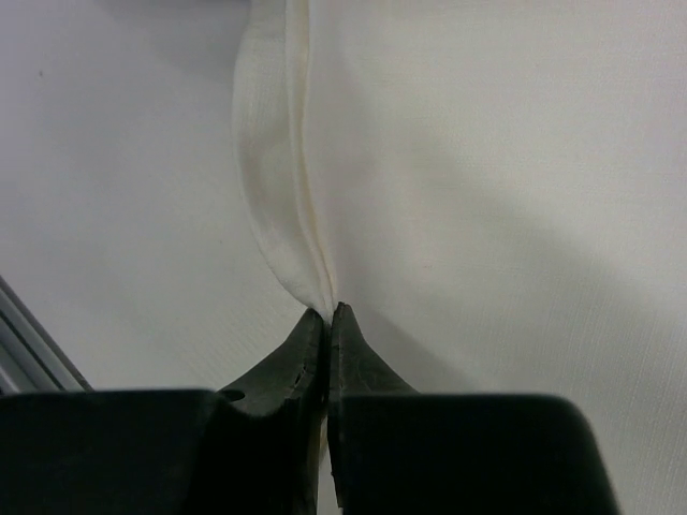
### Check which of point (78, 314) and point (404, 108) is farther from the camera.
point (78, 314)

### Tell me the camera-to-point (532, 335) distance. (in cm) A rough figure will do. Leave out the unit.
15

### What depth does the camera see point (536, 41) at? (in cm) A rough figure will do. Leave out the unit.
15

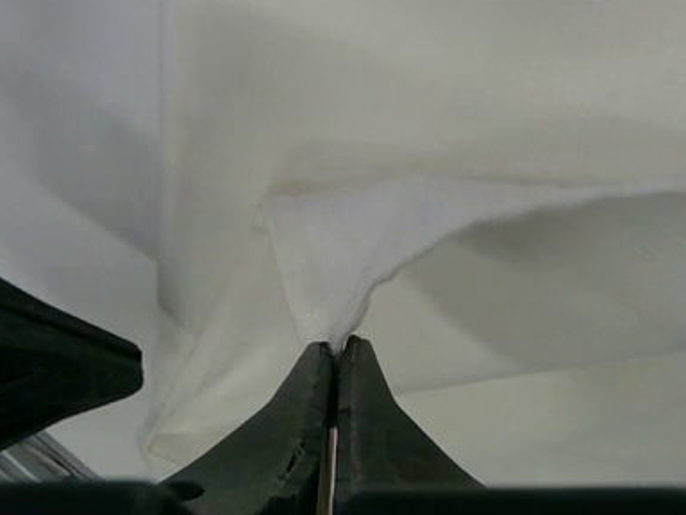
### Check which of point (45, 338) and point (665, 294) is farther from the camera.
point (45, 338)

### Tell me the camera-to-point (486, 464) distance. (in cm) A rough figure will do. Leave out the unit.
24

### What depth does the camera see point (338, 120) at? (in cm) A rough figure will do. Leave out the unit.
23

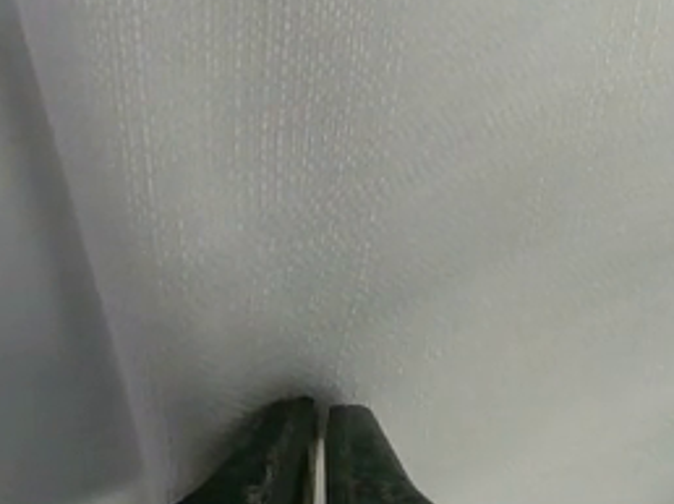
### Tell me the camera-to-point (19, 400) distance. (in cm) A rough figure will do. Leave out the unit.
13

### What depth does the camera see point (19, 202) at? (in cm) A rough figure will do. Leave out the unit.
11

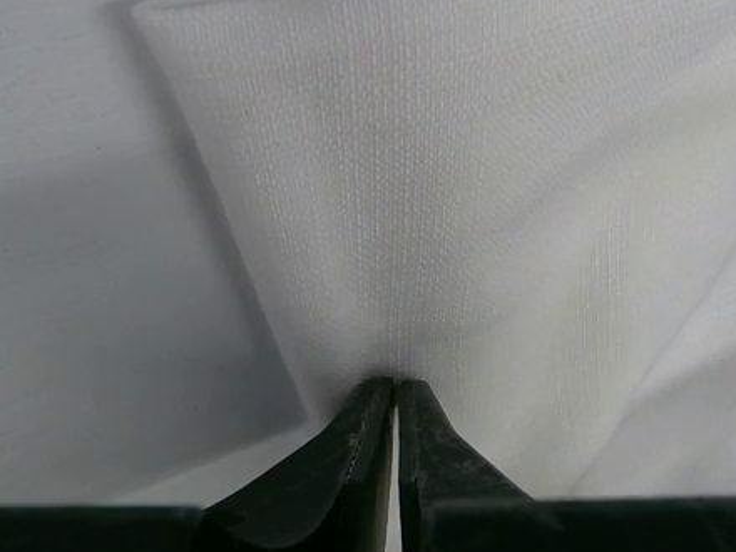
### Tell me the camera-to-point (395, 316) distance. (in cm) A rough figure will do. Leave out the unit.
14

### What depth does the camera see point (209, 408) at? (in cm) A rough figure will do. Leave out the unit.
13

